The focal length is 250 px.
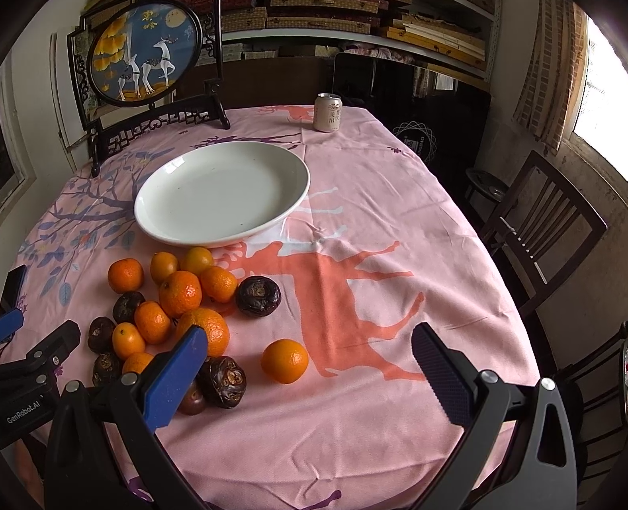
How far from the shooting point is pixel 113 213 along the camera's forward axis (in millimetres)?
305

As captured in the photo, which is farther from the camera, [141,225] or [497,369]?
[141,225]

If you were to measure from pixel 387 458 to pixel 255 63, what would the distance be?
1.397 meters

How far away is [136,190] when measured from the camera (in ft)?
1.135

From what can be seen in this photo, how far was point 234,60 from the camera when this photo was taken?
942 millimetres

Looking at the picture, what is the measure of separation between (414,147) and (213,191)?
1.232 meters

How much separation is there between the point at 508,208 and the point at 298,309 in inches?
31.50

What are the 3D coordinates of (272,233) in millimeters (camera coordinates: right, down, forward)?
(-49, -25, 290)

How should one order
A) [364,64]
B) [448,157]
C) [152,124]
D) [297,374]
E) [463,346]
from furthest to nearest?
[448,157] → [364,64] → [152,124] → [463,346] → [297,374]

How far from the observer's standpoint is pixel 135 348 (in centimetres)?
15.8

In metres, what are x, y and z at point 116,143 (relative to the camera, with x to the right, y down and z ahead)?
(-0.522, -0.297, 0.440)

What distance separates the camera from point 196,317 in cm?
17.5

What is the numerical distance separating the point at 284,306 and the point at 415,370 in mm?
137

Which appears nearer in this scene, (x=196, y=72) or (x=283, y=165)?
(x=283, y=165)

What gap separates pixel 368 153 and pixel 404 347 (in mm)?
374

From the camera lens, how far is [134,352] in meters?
0.152

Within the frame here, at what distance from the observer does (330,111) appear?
1.600 ft

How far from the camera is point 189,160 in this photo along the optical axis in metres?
0.365

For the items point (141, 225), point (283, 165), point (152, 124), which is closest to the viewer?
point (141, 225)

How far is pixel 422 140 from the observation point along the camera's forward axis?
1.170 metres

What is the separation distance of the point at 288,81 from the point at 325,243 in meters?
1.121

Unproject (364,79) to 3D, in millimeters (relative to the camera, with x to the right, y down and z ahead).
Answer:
(249, -861, 963)

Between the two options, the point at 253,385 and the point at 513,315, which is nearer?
the point at 253,385
